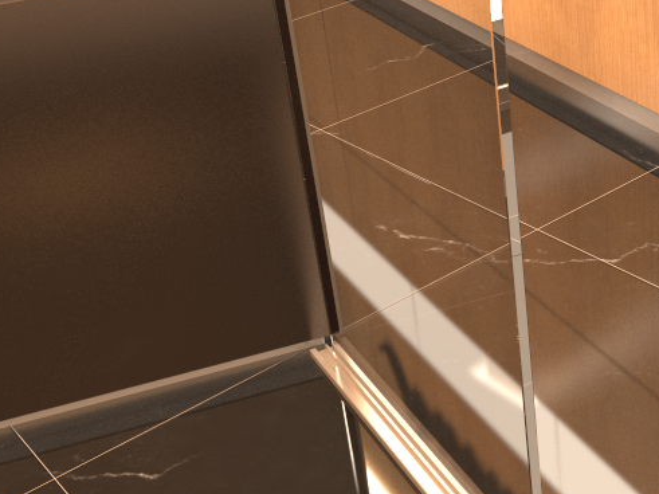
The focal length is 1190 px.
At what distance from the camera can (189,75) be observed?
7.71 ft

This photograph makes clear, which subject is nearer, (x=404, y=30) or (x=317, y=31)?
(x=404, y=30)

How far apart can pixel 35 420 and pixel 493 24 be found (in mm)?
1593

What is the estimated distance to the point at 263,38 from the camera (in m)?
2.35

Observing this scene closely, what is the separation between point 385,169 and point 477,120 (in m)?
0.41

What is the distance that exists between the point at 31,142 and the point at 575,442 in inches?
47.4

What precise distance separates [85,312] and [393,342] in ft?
2.21

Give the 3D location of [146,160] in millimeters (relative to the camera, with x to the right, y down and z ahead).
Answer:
(-360, -173, 2410)

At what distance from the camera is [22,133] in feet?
7.65

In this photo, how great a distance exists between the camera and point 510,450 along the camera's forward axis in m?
1.91

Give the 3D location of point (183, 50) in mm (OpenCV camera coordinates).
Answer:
(-281, -380, 2323)

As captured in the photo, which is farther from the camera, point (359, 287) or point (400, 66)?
point (359, 287)

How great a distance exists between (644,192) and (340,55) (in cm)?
140

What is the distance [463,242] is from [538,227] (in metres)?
1.31

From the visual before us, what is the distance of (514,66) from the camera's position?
4.07 meters

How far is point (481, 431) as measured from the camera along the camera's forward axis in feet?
6.58

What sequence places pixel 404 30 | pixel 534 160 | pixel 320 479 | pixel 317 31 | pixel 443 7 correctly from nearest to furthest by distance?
1. pixel 443 7
2. pixel 404 30
3. pixel 317 31
4. pixel 320 479
5. pixel 534 160

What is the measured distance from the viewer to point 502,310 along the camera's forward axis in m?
1.76

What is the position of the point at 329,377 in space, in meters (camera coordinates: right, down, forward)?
(0.00, 0.29, 2.64)

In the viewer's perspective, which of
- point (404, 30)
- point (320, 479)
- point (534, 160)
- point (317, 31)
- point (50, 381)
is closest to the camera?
point (404, 30)

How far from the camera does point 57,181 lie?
7.85 ft

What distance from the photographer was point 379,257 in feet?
7.24

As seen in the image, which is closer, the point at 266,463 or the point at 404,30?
the point at 404,30
